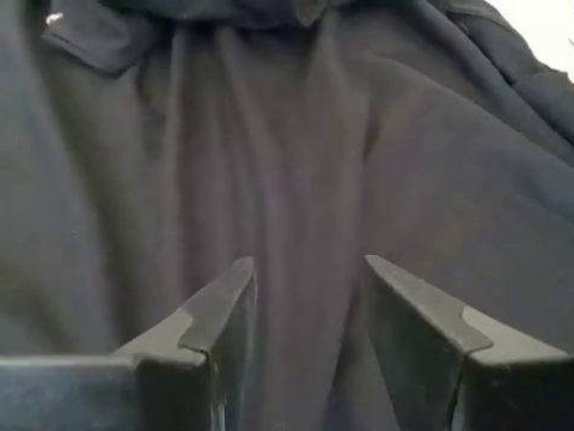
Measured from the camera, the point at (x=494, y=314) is 0.185 m away.
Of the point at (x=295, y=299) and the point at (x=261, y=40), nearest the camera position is the point at (x=295, y=299).
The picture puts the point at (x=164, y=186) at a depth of 0.189 m.
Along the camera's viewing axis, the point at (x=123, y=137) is 0.199 m out.
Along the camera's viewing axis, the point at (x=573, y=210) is 0.227 m out.
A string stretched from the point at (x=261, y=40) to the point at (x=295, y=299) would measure 0.179 m.
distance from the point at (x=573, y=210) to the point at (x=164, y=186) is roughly 0.227 m
